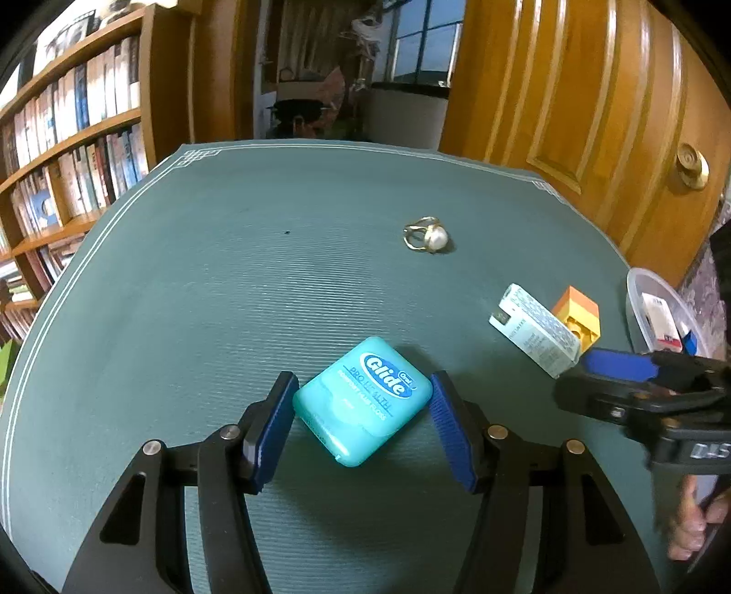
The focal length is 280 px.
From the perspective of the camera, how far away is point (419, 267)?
0.21 metres

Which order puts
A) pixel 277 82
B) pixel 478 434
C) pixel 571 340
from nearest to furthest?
pixel 478 434
pixel 571 340
pixel 277 82

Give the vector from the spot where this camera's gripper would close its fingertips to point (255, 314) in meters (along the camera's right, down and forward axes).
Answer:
(-0.062, -0.029, 0.027)

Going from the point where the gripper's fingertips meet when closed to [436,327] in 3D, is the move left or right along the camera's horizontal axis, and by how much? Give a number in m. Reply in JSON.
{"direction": "right", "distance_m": 0.047}

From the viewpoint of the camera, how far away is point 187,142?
592mm

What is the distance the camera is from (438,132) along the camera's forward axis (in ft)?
6.23

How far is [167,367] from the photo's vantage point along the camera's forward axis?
0.12 metres

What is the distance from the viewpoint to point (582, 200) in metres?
0.42

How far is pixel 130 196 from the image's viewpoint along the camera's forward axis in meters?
0.25

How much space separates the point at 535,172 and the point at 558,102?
0.659ft

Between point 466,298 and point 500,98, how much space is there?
764 mm

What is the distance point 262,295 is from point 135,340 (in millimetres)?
91

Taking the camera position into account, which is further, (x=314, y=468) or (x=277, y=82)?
(x=277, y=82)

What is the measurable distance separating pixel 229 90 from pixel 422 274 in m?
0.78

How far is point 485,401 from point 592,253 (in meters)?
0.33

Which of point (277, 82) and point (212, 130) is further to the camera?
point (277, 82)

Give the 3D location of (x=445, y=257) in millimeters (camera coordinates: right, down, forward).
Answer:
(69, -39, 220)

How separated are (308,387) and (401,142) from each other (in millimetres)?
3012

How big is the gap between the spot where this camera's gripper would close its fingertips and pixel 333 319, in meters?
0.04

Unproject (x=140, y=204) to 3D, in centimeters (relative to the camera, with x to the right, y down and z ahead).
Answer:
(-25.8, -11.6, 23.6)

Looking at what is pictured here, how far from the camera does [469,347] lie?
161 millimetres

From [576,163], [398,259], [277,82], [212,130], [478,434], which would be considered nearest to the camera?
[478,434]

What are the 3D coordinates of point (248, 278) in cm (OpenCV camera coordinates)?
(-7.5, -1.7, 17.6)

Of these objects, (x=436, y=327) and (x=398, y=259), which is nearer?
(x=436, y=327)

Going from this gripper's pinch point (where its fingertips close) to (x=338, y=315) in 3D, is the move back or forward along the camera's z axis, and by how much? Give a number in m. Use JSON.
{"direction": "forward", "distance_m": 0.035}

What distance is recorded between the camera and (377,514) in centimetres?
9.4

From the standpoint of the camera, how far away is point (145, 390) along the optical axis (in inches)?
4.45
